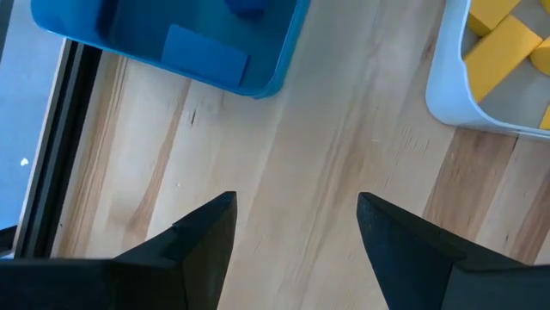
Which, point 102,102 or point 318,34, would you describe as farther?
point 102,102

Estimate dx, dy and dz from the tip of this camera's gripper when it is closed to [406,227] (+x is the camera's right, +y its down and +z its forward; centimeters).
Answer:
(2.5, 0.0, -3.5)

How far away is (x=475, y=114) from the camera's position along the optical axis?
5.71 inches

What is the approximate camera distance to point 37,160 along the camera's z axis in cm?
26.4

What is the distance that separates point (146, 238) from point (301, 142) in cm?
17.4

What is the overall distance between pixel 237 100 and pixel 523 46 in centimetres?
21.3

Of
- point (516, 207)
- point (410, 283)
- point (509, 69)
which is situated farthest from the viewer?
point (516, 207)

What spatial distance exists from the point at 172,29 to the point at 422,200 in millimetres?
241

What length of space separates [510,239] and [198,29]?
30.7cm

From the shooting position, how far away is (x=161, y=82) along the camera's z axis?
25.3 centimetres

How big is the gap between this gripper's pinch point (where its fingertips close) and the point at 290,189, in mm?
131

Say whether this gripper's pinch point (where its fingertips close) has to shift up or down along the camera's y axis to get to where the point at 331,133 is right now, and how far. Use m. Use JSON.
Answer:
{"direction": "up", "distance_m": 0.039}

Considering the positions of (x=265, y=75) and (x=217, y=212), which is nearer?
(x=217, y=212)

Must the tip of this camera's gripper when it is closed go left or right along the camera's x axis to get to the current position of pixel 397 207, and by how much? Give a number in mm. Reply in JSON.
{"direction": "right", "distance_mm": 29}

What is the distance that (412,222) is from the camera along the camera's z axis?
78mm

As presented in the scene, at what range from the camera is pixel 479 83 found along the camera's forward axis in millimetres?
195

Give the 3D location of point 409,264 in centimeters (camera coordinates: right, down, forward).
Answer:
(3.5, 2.8, 7.3)

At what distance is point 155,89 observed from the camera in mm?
255

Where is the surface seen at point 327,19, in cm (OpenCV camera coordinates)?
(4.2, -11.3, 22.7)

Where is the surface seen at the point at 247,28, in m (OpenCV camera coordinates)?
(-0.026, -0.110, 0.237)

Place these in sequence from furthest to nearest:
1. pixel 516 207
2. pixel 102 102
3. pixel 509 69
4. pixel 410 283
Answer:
pixel 102 102
pixel 516 207
pixel 509 69
pixel 410 283

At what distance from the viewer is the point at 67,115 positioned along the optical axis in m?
0.253

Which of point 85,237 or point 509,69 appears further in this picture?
point 85,237

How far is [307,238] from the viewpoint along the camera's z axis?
24.1cm

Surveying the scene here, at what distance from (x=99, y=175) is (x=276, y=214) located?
0.583 feet

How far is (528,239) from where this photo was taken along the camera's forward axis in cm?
21.2

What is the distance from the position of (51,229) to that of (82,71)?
160mm
